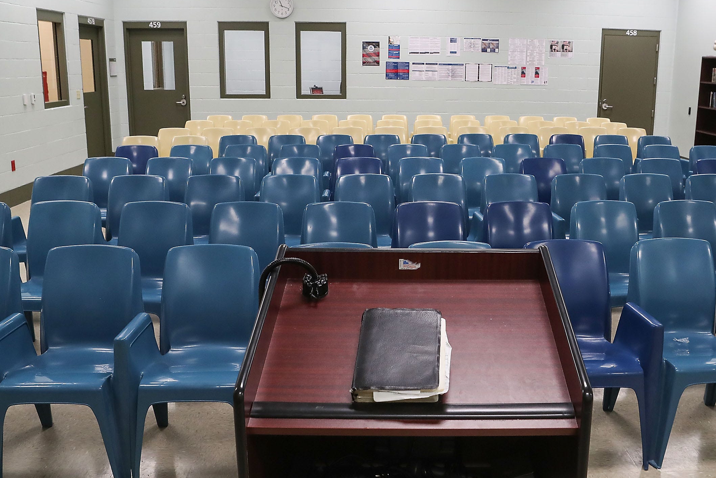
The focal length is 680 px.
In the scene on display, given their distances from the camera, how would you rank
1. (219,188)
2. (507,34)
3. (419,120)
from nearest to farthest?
(219,188), (419,120), (507,34)

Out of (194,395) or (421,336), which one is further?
(194,395)

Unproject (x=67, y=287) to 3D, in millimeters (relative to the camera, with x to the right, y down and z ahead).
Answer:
(-1248, 205, 3078)

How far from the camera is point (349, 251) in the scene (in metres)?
1.82

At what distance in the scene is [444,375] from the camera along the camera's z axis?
1.44 metres

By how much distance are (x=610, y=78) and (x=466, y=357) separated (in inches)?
430

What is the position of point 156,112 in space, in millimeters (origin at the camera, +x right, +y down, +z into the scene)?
(-3306, -2089, 11511)

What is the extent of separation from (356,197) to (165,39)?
777 cm

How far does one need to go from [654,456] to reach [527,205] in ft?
5.31

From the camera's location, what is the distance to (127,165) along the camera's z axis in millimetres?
5802

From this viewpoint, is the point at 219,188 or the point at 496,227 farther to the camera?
the point at 219,188

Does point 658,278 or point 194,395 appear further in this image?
point 658,278

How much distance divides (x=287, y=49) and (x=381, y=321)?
33.1 ft

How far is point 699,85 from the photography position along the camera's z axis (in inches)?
390

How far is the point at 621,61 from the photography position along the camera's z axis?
11173 millimetres

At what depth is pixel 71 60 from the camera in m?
9.71

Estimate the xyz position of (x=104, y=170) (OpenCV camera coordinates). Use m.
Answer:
(-2.06, -0.56, 5.77)

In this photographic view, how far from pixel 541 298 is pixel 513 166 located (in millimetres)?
4918

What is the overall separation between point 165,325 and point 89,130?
8.50 metres

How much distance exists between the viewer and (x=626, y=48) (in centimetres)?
1111

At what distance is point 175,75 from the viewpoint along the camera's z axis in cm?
1141

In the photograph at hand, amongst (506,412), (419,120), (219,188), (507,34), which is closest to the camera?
(506,412)

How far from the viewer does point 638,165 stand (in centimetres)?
582
